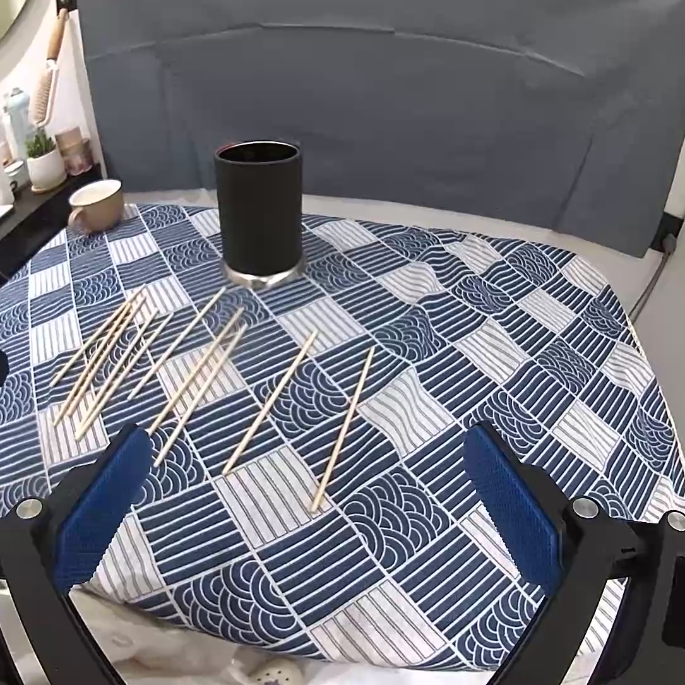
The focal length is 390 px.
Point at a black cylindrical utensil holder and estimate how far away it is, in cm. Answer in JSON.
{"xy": [259, 178], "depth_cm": 40.9}
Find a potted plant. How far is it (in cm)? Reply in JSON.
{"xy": [45, 164], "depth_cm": 60.4}
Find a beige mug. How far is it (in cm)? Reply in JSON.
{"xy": [98, 204], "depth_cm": 57.5}
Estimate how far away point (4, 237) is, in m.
0.514
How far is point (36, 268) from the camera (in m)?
0.545
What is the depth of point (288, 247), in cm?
48.4
